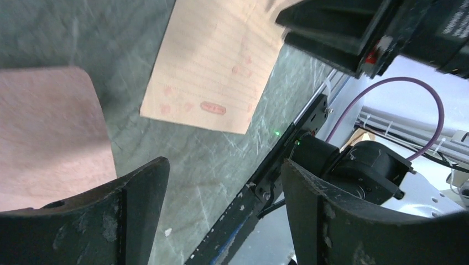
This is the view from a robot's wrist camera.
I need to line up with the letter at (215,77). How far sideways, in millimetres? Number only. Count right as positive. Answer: -11
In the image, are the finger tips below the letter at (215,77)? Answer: yes
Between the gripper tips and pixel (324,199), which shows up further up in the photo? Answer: the gripper tips
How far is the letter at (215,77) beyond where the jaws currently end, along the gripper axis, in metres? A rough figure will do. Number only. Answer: 0.09
